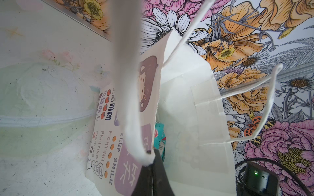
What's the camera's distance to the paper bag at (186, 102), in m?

0.25 metres

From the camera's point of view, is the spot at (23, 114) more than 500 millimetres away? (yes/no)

No

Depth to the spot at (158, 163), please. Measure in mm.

77 millimetres

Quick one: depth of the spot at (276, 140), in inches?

21 inches

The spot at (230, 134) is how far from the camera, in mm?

694 millimetres

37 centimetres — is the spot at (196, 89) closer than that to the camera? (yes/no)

Yes

